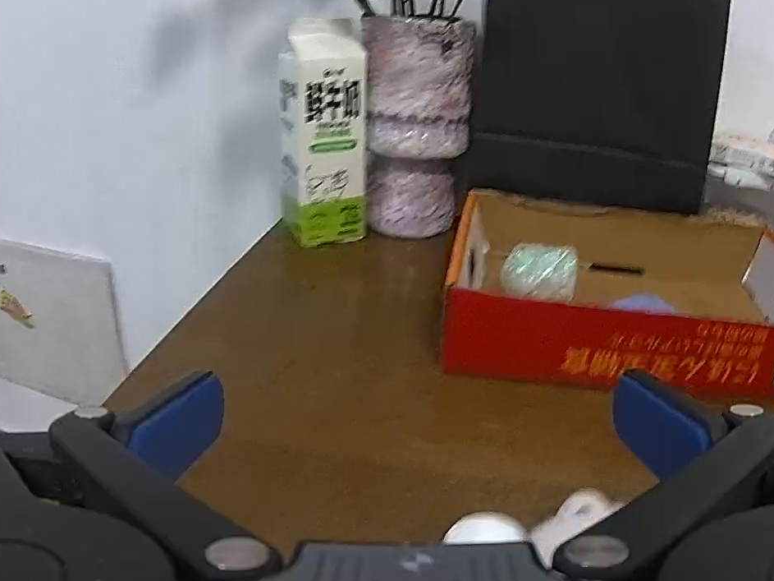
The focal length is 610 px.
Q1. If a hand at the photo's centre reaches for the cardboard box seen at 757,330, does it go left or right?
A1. right

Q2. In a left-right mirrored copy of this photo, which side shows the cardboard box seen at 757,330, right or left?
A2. left

